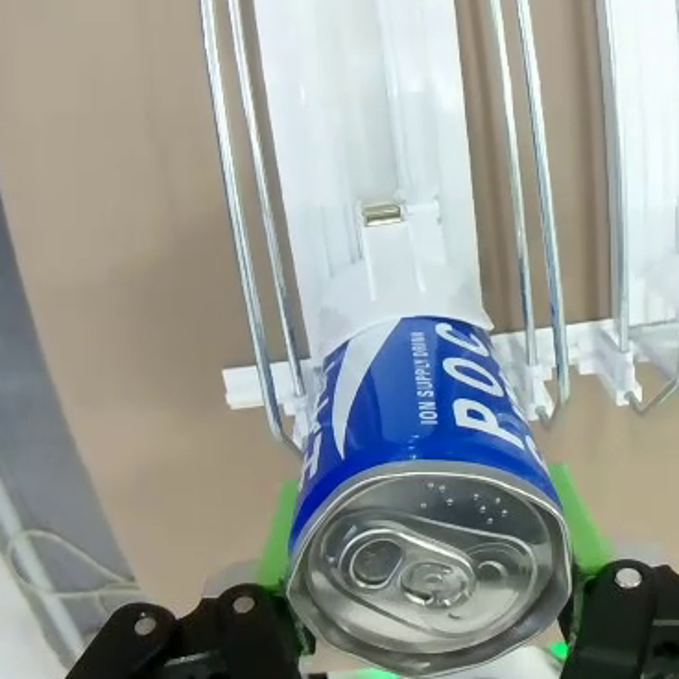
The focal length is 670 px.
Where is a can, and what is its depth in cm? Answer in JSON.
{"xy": [430, 563], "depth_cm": 11.1}
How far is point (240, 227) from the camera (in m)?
0.226
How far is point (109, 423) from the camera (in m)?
0.251
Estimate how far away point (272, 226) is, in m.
0.225
